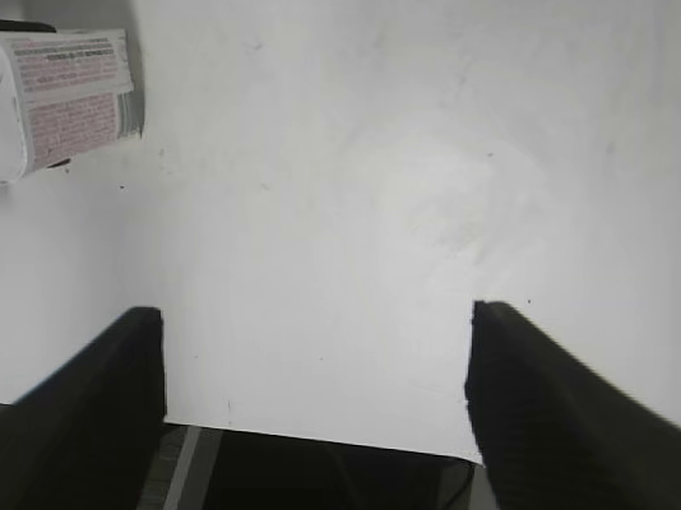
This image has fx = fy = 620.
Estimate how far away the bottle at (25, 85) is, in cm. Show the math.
Actual span ≈ 5.3 cm
Edge pixels: (25, 32), (25, 176)
Span in the image = 176 − 32 = 144 px
Depth = focal length × actual span ÷ span in the image = 620 × 5.3 ÷ 144 = 22.8 cm
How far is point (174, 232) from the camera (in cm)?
32.7
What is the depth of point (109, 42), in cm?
27.8
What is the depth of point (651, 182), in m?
0.27
